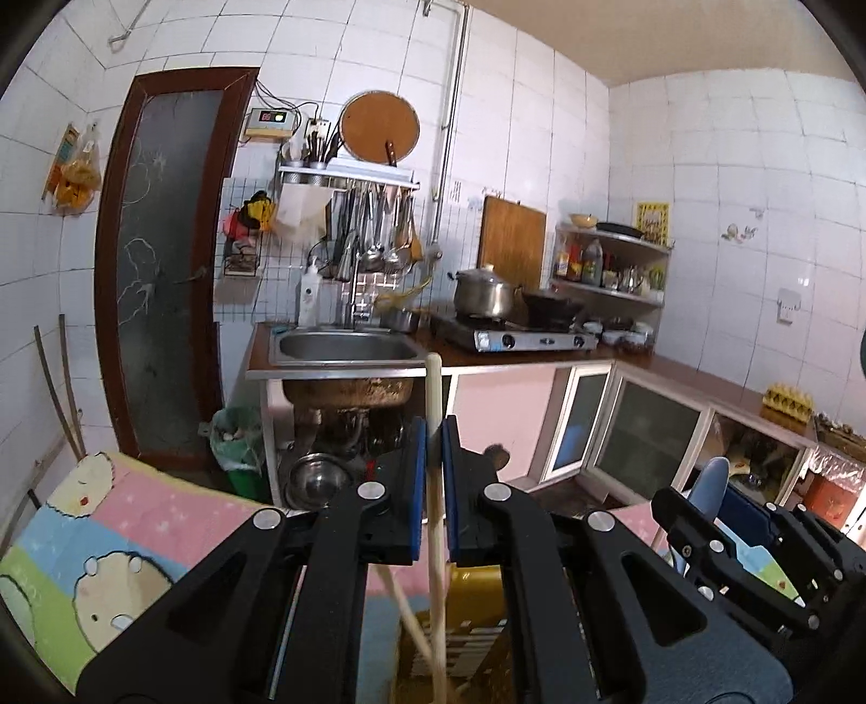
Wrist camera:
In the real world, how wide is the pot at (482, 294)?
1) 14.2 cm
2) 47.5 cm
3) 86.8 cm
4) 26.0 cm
4
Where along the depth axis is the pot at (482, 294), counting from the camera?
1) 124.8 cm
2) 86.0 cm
1
